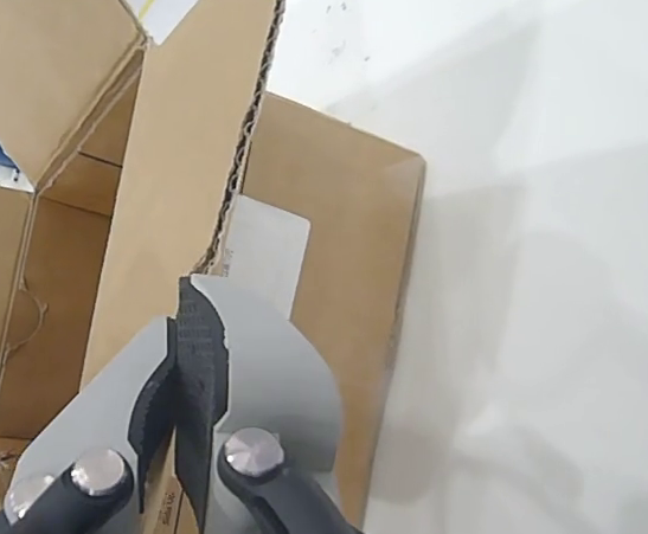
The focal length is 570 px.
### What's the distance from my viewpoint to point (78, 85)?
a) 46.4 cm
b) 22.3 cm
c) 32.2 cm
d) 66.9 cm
c

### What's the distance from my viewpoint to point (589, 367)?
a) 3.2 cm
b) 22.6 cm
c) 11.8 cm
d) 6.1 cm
b

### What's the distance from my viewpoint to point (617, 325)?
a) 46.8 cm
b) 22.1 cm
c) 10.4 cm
b

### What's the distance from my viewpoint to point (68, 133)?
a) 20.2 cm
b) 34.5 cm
b

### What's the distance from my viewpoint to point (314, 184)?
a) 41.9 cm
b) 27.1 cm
b

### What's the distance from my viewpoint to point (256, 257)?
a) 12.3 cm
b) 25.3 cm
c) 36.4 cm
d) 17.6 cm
b

